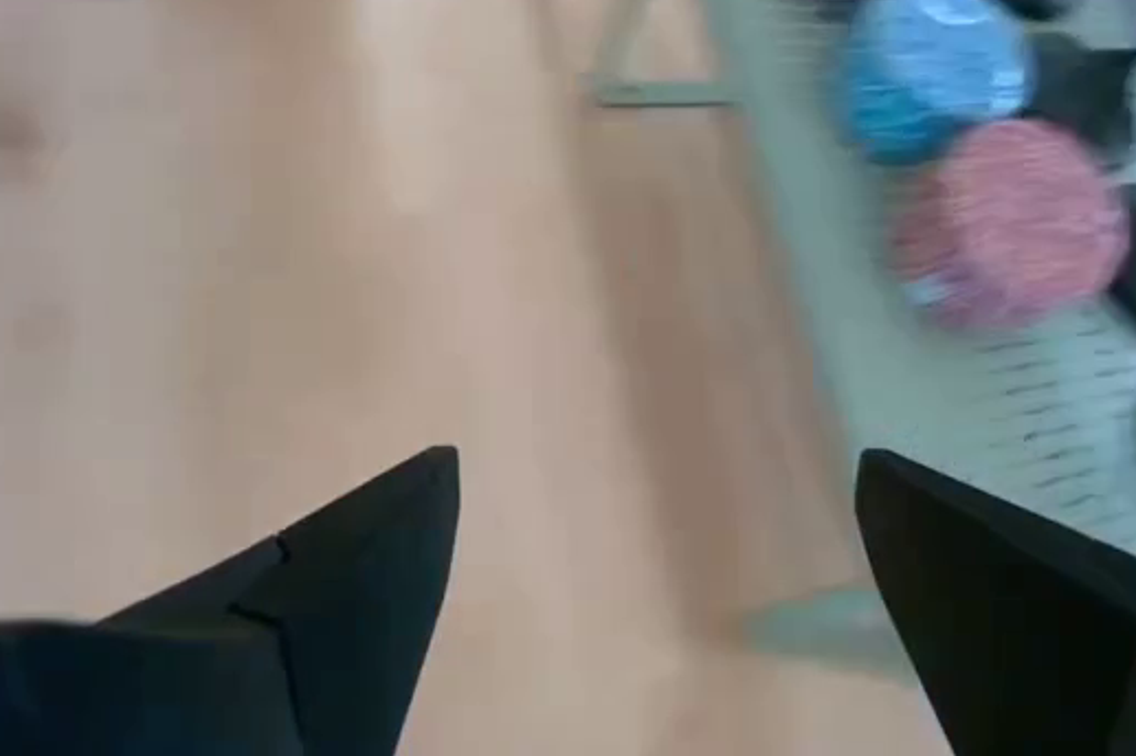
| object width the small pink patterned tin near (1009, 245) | 7 cm. |
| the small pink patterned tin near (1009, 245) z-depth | 21 cm. |
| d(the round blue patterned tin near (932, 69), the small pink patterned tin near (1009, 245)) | 6 cm. |
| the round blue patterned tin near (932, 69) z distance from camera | 22 cm. |
